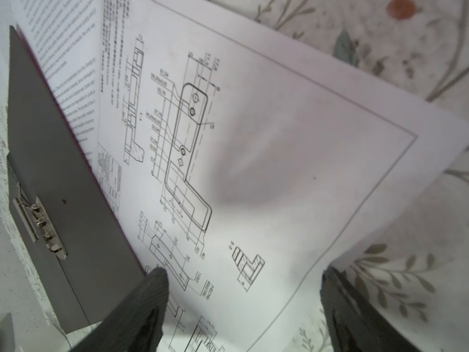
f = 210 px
<question>On which side should I place a label so it stays clear of the metal clip @ column 33, row 214, left or right?</question>
<answer>right</answer>
<question>Is the claim 'the metal clip @ column 33, row 214 is not on the left side of the photo' correct?</question>
<answer>no</answer>
